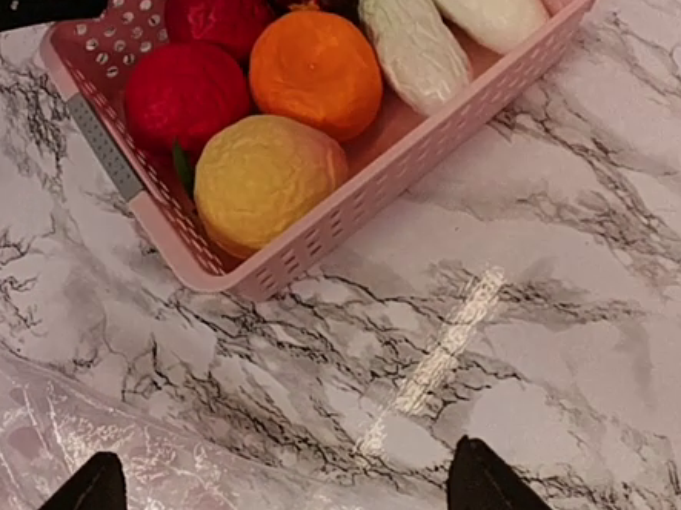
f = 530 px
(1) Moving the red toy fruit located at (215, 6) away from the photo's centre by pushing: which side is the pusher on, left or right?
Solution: right
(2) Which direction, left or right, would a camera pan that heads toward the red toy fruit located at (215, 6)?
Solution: left
